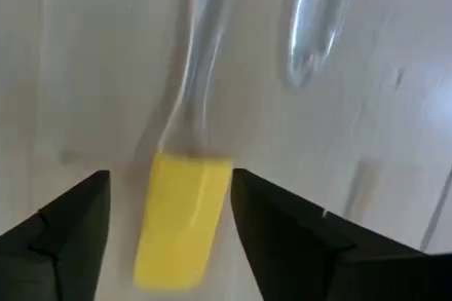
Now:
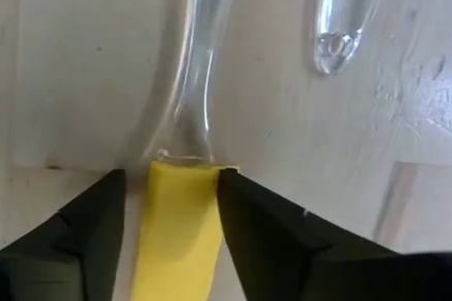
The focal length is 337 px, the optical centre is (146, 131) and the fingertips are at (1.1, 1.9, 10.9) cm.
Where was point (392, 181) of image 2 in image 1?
[358, 174]
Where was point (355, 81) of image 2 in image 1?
[323, 90]
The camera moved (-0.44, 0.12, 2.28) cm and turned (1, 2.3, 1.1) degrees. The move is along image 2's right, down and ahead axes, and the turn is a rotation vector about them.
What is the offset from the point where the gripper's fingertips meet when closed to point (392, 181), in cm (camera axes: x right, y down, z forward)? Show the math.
In image 1: (358, 174)
Lens distortion: small
With the camera's turn undone = (358, 174) rotated by (-1, -2.3, -1.1) degrees = (341, 175)
Parallax in x = 341 - 392 = -51 px
Pixels from centre = 341 - 146 = 195 px
Depth = (focal length × move right - pixels from centre × move ahead) / parallax = (337 × (-0.44) - 195 × 2.28) / (-51) = (-148.28 - 444.6) / (-51) = -592.88 / (-51) = 11.6 cm
Right of the camera = (x - centre x) × depth / focal length = (392 - 146) × 11.6 / 337 = 8.5 cm
Down from the camera = (y - centre y) × depth / focal length = (181 - 131) × 11.6 / 337 = 1.7 cm
From the fingertips = (right, down, depth) - fingertips = (8.5, 1.7, 11.6) - (1.1, 1.9, 10.9) = (7.4, -0.2, 0.7) cm
Between the fingers? no
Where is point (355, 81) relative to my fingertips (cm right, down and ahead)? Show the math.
In image 1: (323, 90)
Lens distortion: small
With the camera's turn undone = (323, 90) rotated by (-1, -2.3, -1.1) degrees = (305, 94)
Parallax in x = 305 - 355 = -50 px
Pixels from centre = 305 - 146 = 159 px
Depth = (focal length × move right - pixels from centre × move ahead) / parallax = (337 × (-0.44) - 159 × 2.28) / (-50) = (-148.28 - 362.52) / (-50) = -510.8 / (-50) = 10.2 cm
Right of the camera = (x - centre x) × depth / focal length = (355 - 146) × 10.2 / 337 = 6.3 cm
Down from the camera = (y - centre y) × depth / focal length = (81 - 131) × 10.2 / 337 = -1.5 cm
From the fingertips = (right, down, depth) - fingertips = (6.3, -1.5, 10.2) - (1.1, 1.9, 10.9) = (5.2, -3.4, -0.7) cm
Between the fingers? no
